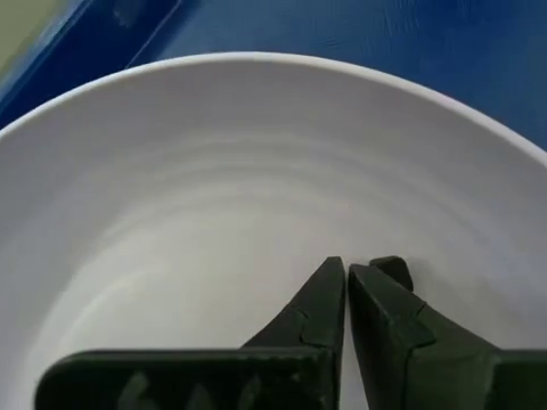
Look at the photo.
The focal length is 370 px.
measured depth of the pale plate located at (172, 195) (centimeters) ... 13
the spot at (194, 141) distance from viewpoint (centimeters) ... 12
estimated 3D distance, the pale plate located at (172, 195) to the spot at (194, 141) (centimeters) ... 2
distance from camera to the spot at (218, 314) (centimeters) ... 13
